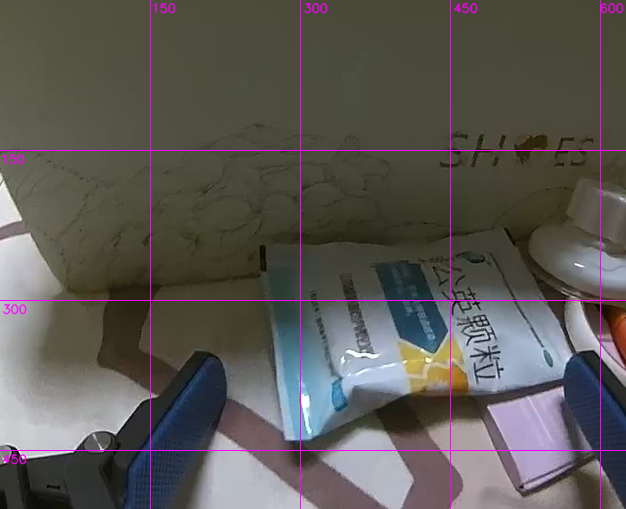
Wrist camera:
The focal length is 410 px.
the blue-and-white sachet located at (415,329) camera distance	112mm
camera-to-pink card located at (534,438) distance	95mm
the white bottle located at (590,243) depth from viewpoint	119mm
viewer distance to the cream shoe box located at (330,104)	106mm
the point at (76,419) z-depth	107mm
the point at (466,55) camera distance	97mm
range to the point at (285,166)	119mm
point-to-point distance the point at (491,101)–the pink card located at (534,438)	102mm
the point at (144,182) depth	117mm
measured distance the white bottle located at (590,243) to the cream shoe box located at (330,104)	101mm
